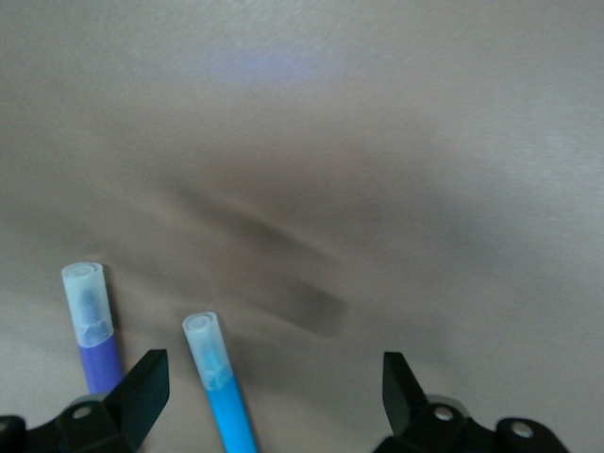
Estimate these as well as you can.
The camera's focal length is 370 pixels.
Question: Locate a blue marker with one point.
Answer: column 222, row 395

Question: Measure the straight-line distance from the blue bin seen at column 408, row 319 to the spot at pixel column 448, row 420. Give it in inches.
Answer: I don't see a blue bin.

